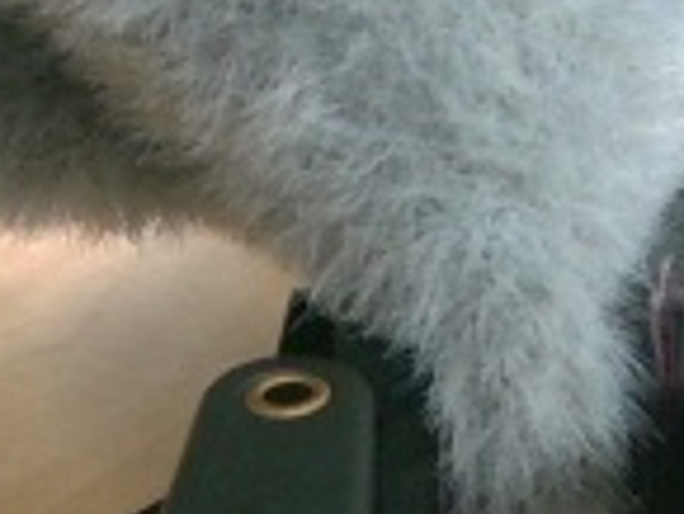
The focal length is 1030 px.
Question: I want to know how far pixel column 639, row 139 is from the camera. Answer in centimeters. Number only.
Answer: 8.1

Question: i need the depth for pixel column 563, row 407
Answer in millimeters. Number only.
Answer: 82

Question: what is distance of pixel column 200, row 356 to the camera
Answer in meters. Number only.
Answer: 0.248

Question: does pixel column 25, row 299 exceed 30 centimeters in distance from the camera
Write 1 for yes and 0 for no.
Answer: 0

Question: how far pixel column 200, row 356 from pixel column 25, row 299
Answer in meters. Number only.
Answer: 0.042

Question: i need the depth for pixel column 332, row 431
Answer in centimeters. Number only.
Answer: 6.9

